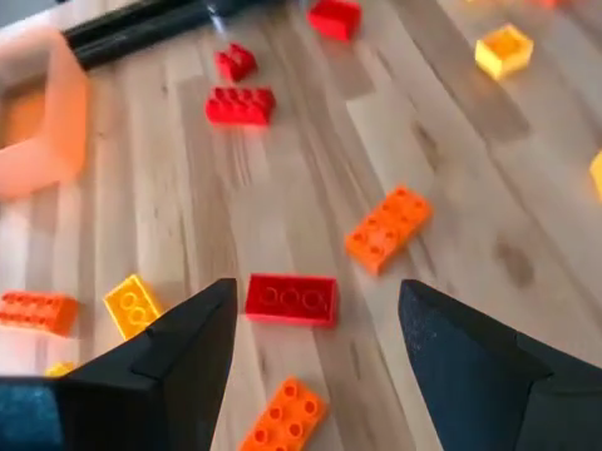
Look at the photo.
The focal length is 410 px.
Prompt: Tap the orange two-by-four block at pixel (399, 217) on its right side, camera view. Does the orange two-by-four block at pixel (399, 217) end up farther or closer, relative to the red block at pixel (292, 300)?
Response: closer

Prompt: Reading across the image the way English is read, which one comes later, the orange two-by-four block at pixel (399, 217) or the yellow block at pixel (504, 48)?
Response: the yellow block

Prompt: Moving the yellow block at pixel (504, 48) which way, right or left, would make it more off-centre in the picture?
Response: right

Prompt: With a gradient filter shading the lower part of the frame, which of the orange two-by-four block at pixel (399, 217) or the yellow block at pixel (504, 48) receives heavier shading?
Response: the orange two-by-four block

